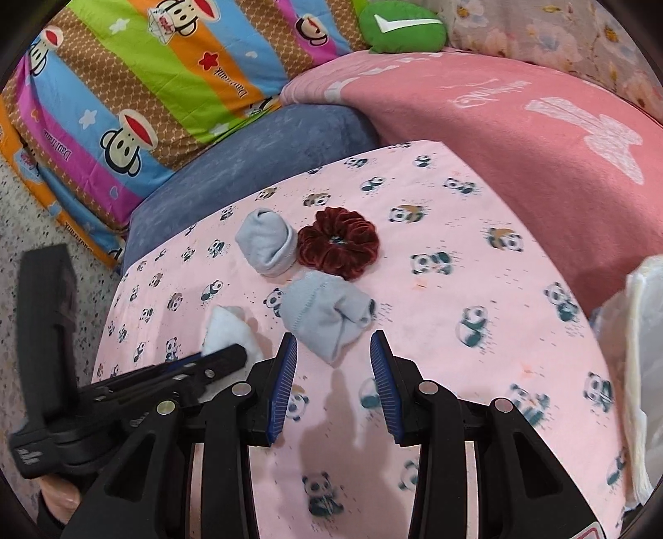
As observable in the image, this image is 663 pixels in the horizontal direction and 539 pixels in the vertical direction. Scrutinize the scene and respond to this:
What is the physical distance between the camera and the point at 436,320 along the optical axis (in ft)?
0.576

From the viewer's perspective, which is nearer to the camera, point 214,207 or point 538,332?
point 538,332

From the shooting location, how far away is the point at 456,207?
23.0 centimetres

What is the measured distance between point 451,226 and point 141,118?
0.865m

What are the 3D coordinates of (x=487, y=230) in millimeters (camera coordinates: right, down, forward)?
(142, -45, 203)

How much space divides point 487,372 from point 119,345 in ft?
1.545

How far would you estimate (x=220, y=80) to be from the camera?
1.872ft

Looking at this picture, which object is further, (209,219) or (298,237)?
(209,219)

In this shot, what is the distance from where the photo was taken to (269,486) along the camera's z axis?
0.138 meters

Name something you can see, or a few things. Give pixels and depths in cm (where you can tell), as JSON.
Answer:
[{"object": "blue cushion", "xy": [248, 153], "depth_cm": 55.8}, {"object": "rolled grey sock", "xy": [325, 312], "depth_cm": 16.4}, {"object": "green pillow", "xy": [400, 27]}, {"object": "dark red scrunchie", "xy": [338, 243]}, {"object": "striped cartoon quilt", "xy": [145, 74]}, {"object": "pink blanket", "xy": [517, 124], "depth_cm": 22.4}]

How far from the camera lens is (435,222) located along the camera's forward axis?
0.749 ft

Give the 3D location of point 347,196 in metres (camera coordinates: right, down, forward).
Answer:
(0.016, -0.096, 0.289)

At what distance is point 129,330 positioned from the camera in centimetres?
30.4

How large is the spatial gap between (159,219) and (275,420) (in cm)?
58.6

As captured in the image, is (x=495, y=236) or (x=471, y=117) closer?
(x=495, y=236)

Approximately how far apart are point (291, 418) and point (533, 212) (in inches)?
15.20

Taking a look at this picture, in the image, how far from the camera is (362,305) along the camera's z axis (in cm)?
17.7

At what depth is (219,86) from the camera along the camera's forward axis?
0.585m
